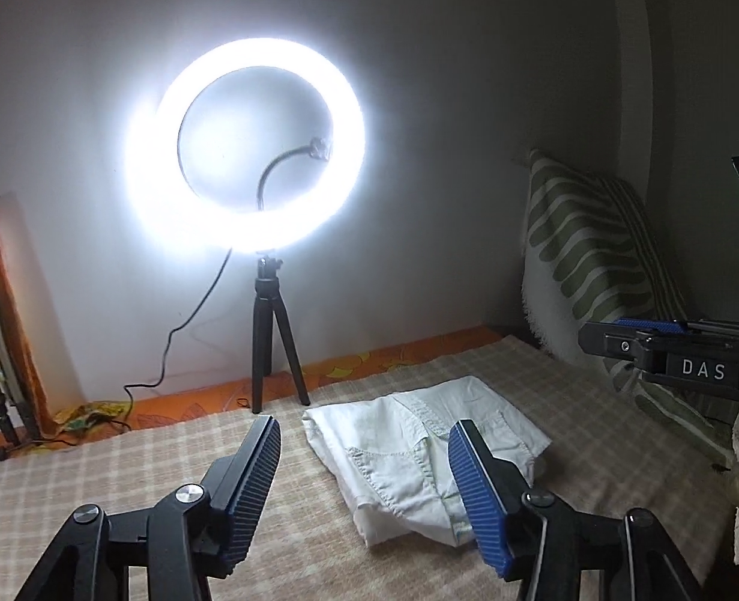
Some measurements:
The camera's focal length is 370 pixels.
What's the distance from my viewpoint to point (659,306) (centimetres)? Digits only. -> 74.7
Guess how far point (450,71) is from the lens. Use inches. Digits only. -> 21.8
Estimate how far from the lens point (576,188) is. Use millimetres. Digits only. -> 712
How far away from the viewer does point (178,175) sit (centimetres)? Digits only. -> 39.4
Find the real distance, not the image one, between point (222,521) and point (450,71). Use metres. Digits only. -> 0.690
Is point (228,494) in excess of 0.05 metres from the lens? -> yep
